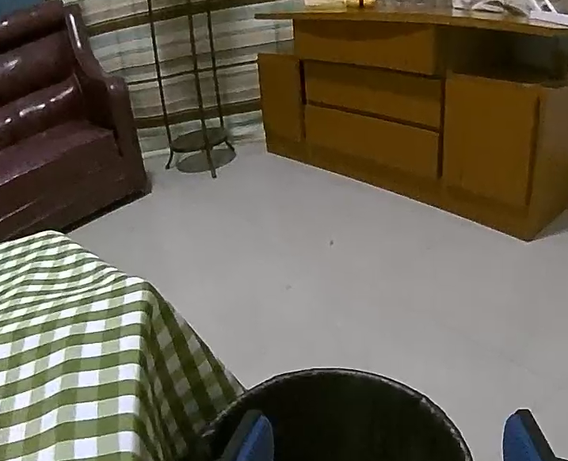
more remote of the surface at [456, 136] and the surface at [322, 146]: The surface at [322, 146]
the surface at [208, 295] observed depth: 4.5 ft
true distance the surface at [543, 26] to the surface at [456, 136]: 1.5 ft
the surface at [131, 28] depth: 7.3 ft
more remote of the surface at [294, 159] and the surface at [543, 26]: The surface at [294, 159]
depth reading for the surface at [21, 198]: 5.6 ft
